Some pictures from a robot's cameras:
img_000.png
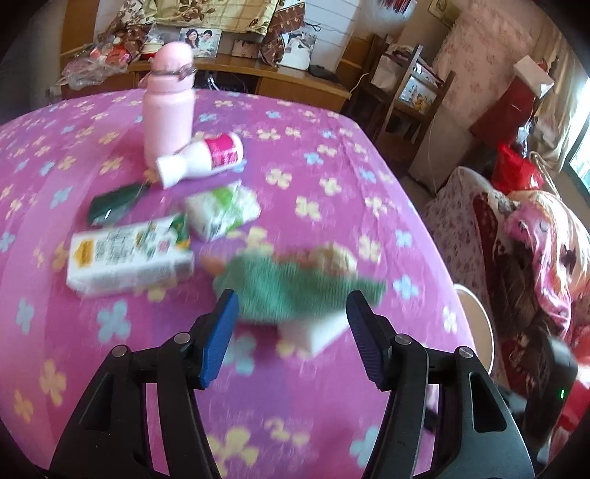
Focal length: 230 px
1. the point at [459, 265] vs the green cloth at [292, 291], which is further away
The point at [459, 265] lies farther out.
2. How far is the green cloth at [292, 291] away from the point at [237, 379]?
Just about 8.8 centimetres.
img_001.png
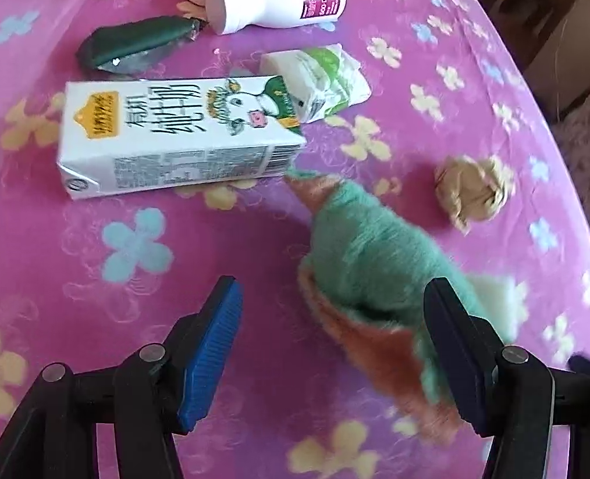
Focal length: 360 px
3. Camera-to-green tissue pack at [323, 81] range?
Approximately 21.2 centimetres.
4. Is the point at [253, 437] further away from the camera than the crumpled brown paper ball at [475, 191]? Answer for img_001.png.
no
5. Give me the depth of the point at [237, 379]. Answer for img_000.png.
The depth is 15.3 centimetres.
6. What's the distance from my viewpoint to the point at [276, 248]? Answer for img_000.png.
Estimated at 24.2 centimetres.
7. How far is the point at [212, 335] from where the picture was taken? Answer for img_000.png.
8.1 centimetres, roughly.
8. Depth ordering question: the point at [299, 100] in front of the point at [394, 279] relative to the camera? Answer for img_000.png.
no
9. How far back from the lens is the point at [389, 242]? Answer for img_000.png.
Looks like 30.8 centimetres.
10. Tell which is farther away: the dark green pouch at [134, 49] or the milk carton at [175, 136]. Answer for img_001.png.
It would be the dark green pouch.
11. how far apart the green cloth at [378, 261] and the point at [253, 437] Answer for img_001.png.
Looks like 9.9 centimetres.
